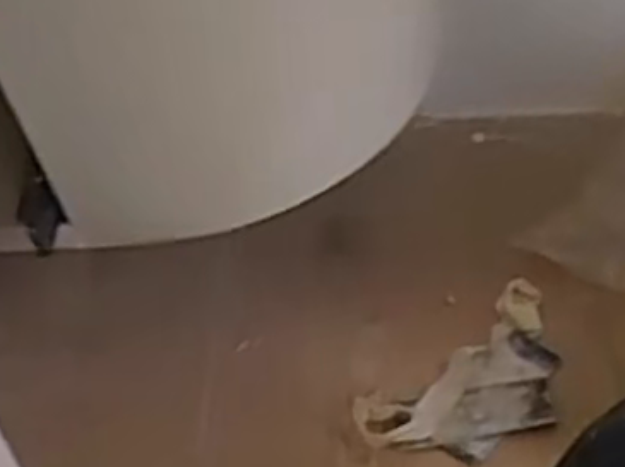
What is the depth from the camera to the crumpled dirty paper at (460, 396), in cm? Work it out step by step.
Edge pixels: (359, 434), (541, 294)
True span across the line of sight: about 17.2 cm
Span in the image = sqrt((541 - 359)^2 + (434 - 294)^2) = 230 px
Focal length: about 1140 px
Depth = focal length * true span / span in the image = 1140 * 17.2 / 230 = 85.3 cm
